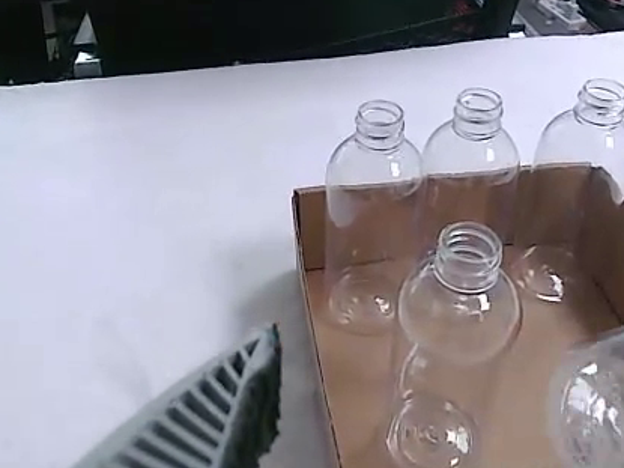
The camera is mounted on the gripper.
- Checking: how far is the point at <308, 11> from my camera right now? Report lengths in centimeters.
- approx. 72.1 centimeters
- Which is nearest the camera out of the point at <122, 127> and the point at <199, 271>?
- the point at <199, 271>
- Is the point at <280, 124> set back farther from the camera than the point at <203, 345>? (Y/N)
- Y
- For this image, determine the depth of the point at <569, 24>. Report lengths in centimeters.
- approx. 189.8 centimeters
